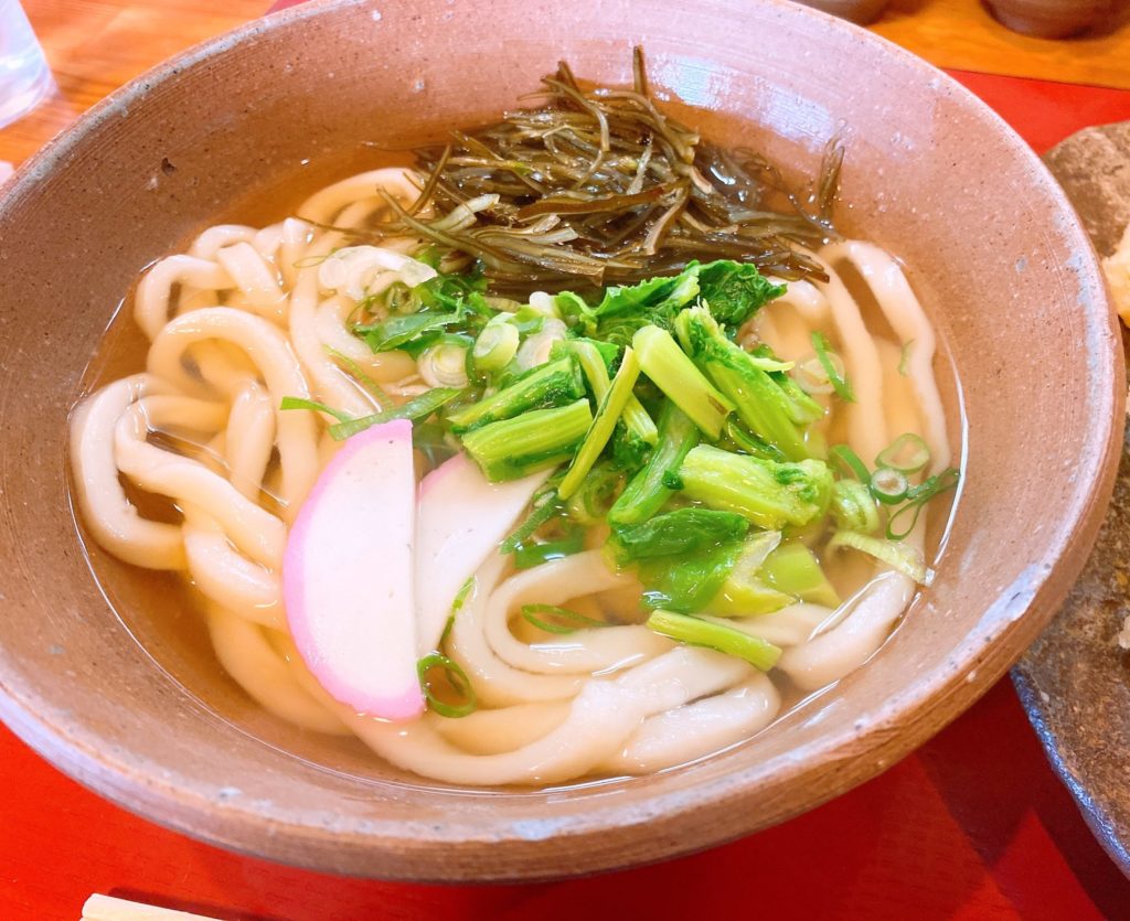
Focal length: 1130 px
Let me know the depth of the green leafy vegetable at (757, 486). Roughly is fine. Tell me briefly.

Depth: 20 centimetres.

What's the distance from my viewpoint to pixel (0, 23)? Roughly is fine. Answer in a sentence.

It's about 32 centimetres away.

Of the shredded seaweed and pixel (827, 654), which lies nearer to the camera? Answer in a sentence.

Pixel (827, 654) is in front.

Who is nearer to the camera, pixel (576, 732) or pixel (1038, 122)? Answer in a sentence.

Pixel (576, 732) is the nearer one.

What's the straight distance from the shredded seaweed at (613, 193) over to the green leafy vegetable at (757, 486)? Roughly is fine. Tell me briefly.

9 centimetres or so.

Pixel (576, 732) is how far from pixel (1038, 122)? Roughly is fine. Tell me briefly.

Close to 23 centimetres.

